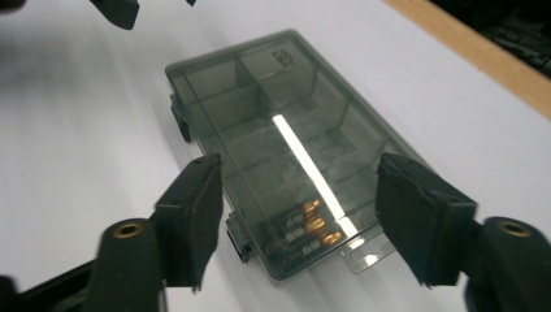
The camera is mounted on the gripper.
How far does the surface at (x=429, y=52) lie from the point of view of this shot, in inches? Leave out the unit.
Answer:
13.6
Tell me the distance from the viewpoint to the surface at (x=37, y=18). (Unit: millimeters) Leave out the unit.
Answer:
347
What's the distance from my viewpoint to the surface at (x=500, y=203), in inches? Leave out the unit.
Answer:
9.3
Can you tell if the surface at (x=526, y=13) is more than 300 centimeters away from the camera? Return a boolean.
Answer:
false
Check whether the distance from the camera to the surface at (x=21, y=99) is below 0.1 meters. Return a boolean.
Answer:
false
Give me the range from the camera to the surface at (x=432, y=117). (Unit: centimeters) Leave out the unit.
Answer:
28.6
